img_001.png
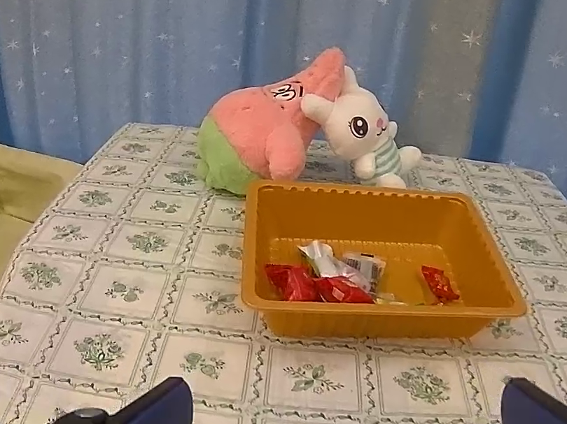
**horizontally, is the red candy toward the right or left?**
right

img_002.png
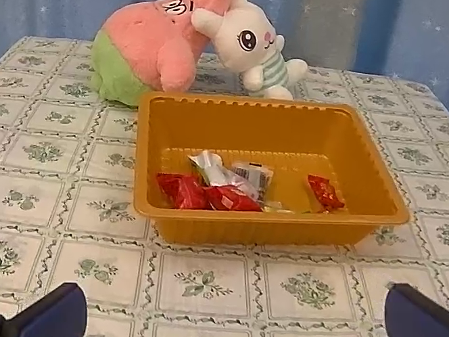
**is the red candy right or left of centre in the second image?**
right

